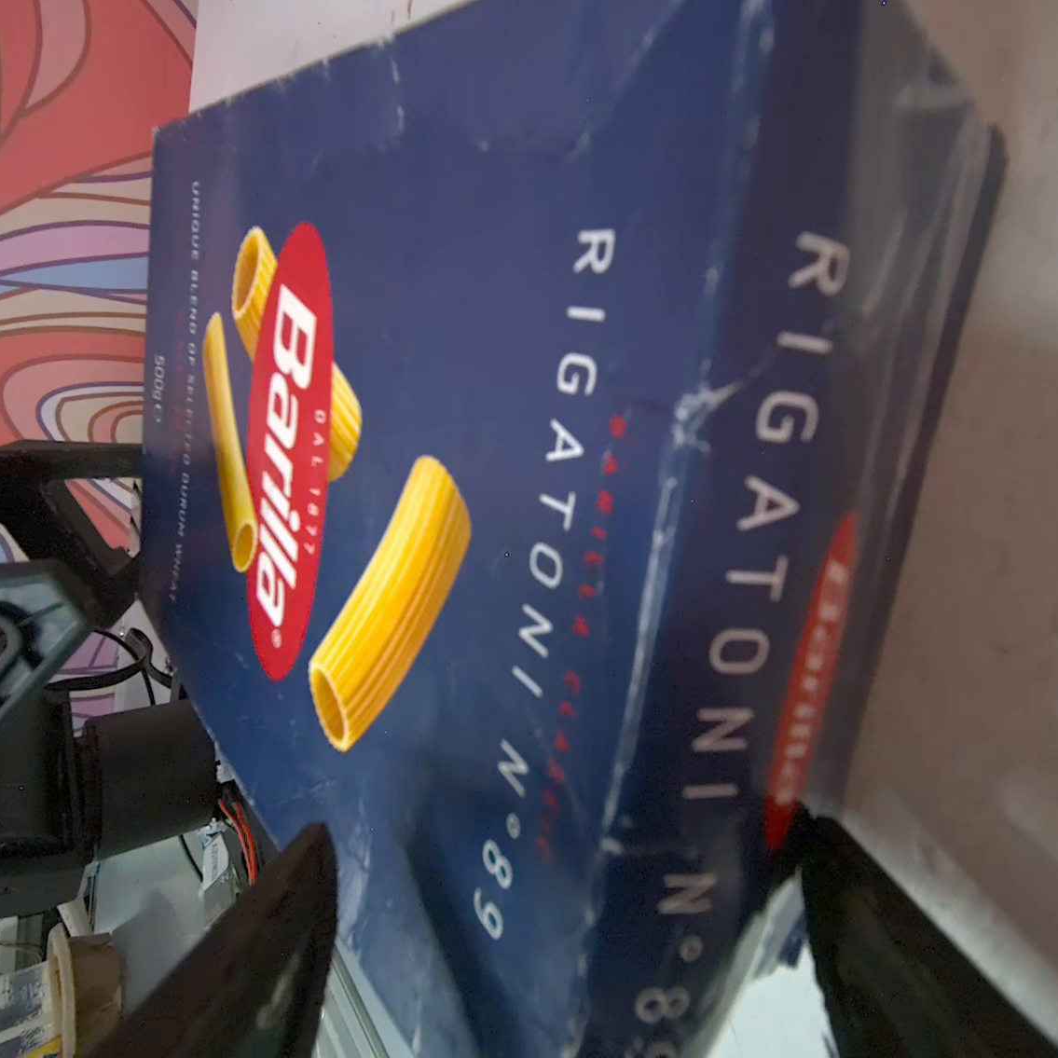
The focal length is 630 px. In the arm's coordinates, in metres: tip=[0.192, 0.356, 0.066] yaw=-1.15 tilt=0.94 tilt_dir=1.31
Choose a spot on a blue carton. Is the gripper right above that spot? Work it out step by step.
Blue carton: pixel (566, 259)
Where the gripper would land: (551, 854)
Error right in the picture ≈ 0.024 m
Error up in the picture ≈ 0.073 m
Picture right, in the arm's axes = (cos(yaw), sin(yaw)) = (cos(-1.15), sin(-1.15)) = (0.408, -0.913)
Picture up, in the arm's axes = (-sin(yaw), cos(yaw)) = (0.913, 0.408)
Move = error right · picture right + error up · picture up = 0.024 · (0.408, -0.913) + 0.073 · (0.913, 0.408) = (0.076, 0.008) m
Goal = tip + move = (0.192, 0.356) + (0.076, 0.008) = (0.268, 0.364) m
Length of the move = √(0.076² + 0.008²) = 0.076 m
Lined up (within 0.02 m)? 0.076 ≥ 0.02, so no
